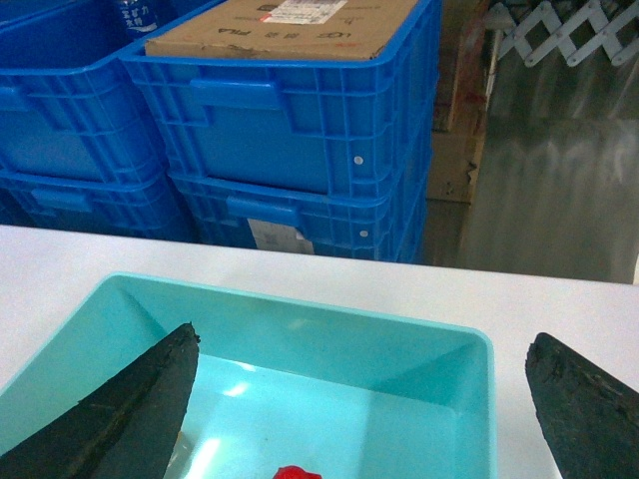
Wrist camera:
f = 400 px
The distance between the lens and the blue crate at pixel [346, 229] is 51.1 cm.
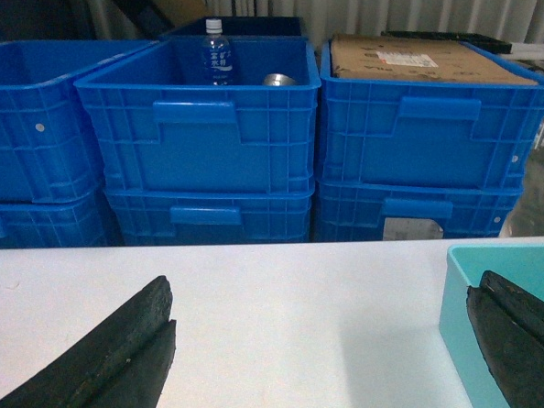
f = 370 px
The distance between the lens and the blue box at pixel [471, 260] is 36.9 cm.
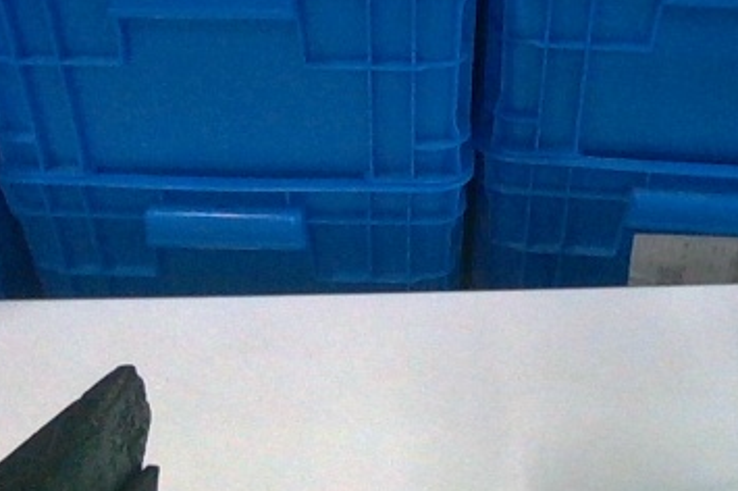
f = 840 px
The distance between the lens and the blue crate at pixel [159, 42] is 49.4 cm.
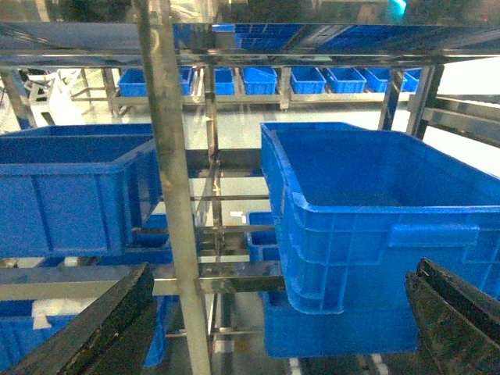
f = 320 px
The distance between the lens and the crate at pixel [336, 240] is 37.8 cm.
